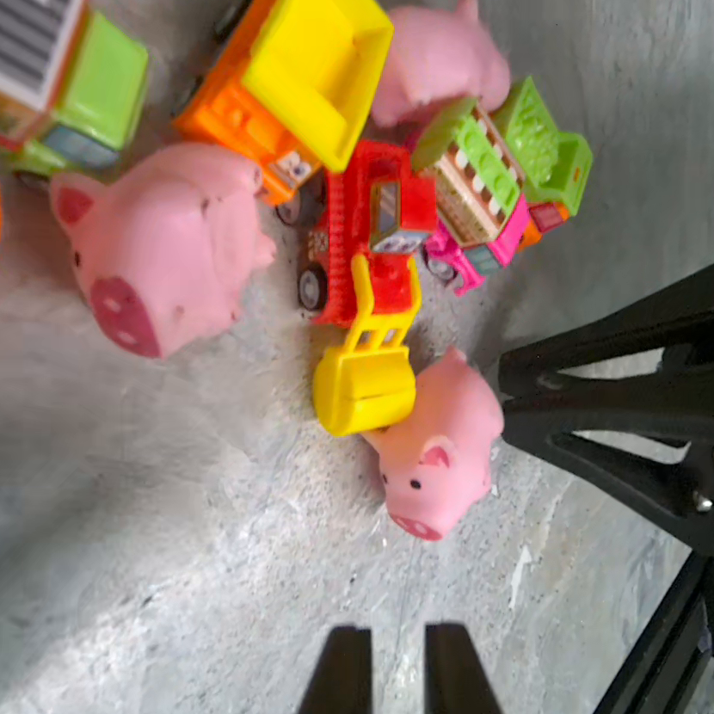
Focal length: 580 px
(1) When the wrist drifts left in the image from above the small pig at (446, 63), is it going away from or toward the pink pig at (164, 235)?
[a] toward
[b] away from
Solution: a
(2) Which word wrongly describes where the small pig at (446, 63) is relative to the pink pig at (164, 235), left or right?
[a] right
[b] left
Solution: b
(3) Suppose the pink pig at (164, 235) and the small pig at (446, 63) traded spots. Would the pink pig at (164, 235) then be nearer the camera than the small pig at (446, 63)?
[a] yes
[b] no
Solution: b
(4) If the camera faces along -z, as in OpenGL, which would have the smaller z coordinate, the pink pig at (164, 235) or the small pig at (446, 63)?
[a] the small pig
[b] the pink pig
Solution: a
